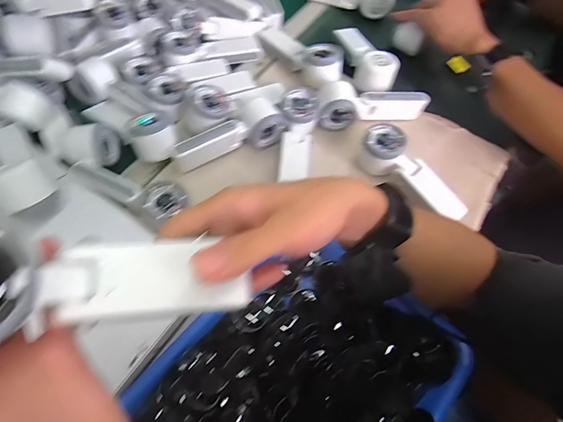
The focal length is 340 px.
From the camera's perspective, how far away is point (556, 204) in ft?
2.376

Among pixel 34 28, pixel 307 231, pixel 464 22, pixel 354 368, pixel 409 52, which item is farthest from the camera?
pixel 409 52

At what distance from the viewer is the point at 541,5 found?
686mm

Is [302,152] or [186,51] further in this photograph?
[186,51]

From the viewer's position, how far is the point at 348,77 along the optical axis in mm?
598

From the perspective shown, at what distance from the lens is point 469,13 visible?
0.553 meters

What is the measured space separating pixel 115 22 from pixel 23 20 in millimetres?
133

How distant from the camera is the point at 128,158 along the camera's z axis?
0.490m

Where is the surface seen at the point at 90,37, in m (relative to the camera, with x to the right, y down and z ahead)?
(-0.326, -0.295, 0.562)

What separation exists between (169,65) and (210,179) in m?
0.221

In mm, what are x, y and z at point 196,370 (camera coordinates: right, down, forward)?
(-91, 169, 357)

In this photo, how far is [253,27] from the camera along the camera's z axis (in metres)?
0.613

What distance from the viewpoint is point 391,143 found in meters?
0.483

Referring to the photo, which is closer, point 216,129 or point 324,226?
point 324,226

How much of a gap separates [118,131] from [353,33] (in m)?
0.444

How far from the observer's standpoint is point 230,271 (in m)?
0.181

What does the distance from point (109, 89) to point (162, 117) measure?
0.118 metres

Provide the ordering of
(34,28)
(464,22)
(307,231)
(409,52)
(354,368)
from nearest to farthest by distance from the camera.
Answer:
(307,231)
(354,368)
(34,28)
(464,22)
(409,52)

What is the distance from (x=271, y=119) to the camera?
49.2cm

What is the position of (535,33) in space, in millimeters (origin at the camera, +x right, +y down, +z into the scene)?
(504, -355, 725)

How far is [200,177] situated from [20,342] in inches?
13.09

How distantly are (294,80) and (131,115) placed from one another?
27.6 cm
